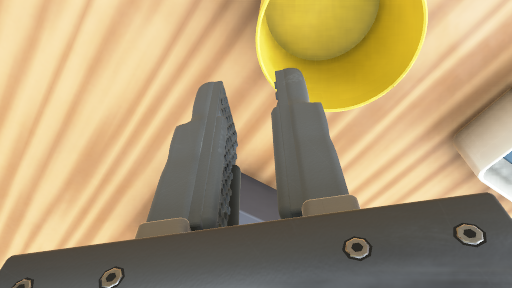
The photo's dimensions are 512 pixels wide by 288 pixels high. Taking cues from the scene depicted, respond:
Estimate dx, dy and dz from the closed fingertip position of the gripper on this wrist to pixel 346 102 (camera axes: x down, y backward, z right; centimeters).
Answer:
(-0.9, -6.9, 5.6)

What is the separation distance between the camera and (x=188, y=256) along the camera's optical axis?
0.065 meters

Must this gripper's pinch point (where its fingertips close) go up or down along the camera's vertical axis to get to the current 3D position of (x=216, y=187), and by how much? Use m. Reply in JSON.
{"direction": "down", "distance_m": 0.028}

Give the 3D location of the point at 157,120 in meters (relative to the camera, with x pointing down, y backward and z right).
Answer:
(-0.020, -0.304, -0.082)

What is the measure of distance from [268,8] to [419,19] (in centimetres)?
9.6

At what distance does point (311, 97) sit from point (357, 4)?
74 millimetres

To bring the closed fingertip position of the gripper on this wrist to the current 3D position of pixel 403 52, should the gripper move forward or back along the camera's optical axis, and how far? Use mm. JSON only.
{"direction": "forward", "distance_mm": 57}

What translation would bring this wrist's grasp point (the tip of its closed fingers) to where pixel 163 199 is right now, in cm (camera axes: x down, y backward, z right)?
(3.1, 5.9, -2.3)

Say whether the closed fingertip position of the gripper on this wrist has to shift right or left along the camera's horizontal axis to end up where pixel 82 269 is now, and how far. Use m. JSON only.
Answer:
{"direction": "left", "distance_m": 0.032}

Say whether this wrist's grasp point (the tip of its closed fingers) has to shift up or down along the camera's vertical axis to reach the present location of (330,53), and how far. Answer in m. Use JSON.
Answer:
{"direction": "up", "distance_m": 0.049}

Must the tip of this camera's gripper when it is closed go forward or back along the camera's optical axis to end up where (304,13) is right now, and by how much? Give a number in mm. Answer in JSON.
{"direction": "forward", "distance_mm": 92}

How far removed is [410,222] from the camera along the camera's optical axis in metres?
0.062

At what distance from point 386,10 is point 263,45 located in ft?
0.280

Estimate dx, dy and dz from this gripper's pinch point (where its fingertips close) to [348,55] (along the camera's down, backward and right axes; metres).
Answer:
(-0.046, -0.104, 0.066)

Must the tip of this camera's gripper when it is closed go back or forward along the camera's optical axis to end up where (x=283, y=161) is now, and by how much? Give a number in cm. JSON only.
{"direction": "back", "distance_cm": 5.5}

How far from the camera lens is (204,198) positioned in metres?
0.092

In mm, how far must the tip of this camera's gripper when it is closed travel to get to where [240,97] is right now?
142

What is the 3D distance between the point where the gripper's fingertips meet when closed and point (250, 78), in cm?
13.4

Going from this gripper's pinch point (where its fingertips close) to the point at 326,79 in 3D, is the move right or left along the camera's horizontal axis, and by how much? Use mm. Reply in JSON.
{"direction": "right", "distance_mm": 48}

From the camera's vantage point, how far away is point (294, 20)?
248 millimetres
